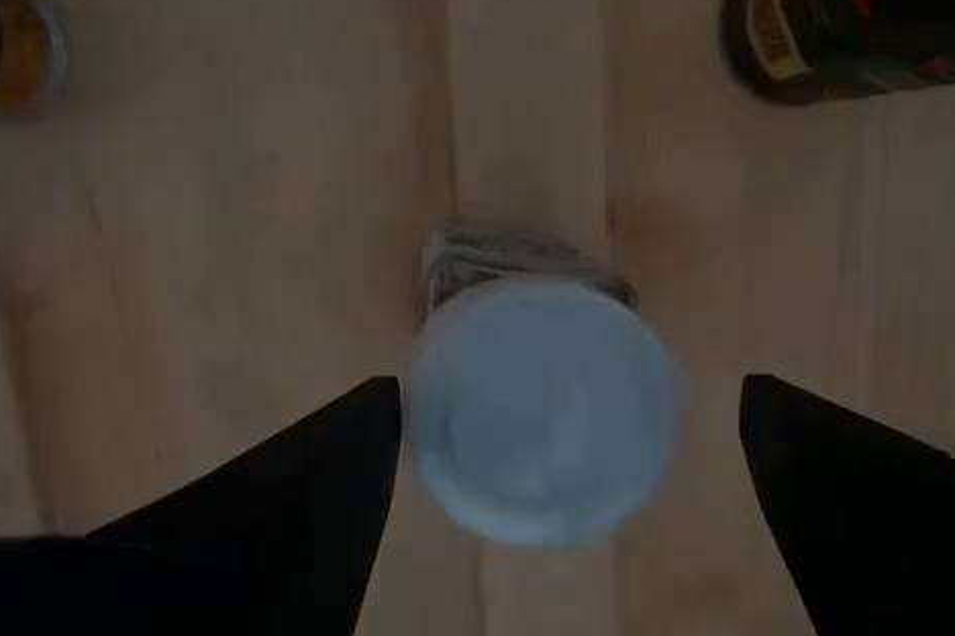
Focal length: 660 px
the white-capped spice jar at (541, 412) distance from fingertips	0.6 cm
